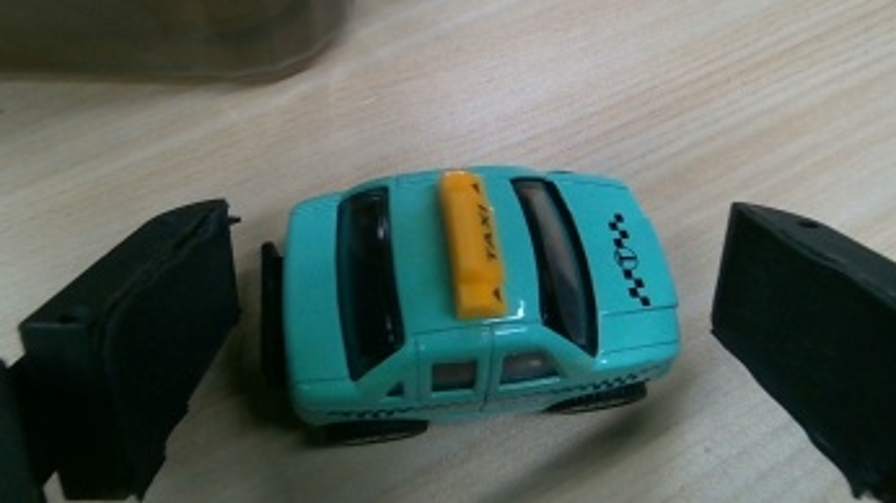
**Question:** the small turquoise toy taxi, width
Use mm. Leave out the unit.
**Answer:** 37

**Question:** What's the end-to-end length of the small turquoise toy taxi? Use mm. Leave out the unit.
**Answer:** 64

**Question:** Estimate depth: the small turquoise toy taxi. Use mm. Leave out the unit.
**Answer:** 72

